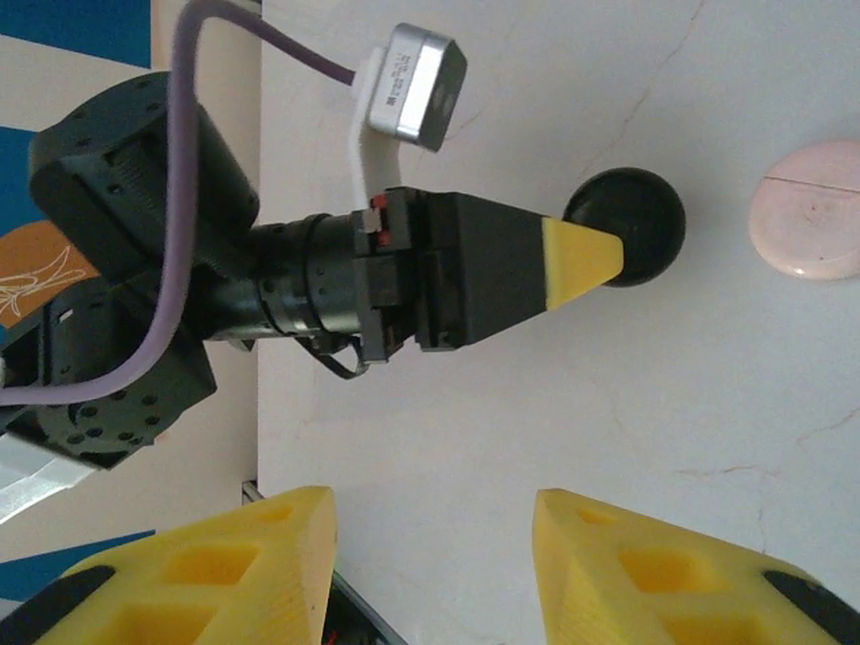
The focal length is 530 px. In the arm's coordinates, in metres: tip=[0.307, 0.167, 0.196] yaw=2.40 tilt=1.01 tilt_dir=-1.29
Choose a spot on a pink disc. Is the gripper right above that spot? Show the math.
Pink disc: pixel (804, 211)
Spot straight below the gripper: (817, 410)
Gap right in the picture ≈ 0.002 m
Gap up in the picture ≈ 0.074 m
Picture right, in the arm's axes = (cos(yaw), sin(yaw)) = (cos(2.40), sin(2.40)) = (-0.737, 0.675)
Picture up, in the arm's axes = (-sin(yaw), cos(yaw)) = (-0.675, -0.737)
Move = gap right × picture right + gap up × picture up = 0.002 × (-0.737, 0.675) + 0.074 × (-0.675, -0.737) = (-0.051, -0.053) m
Goal = tip + move = (0.307, 0.167) + (-0.051, -0.053) = (0.256, 0.114) m
Length of the move = √((-0.051)² + (-0.053)²) = 0.074 m
Lined up (within 0.02 m)? 0.074 ≥ 0.02, so no
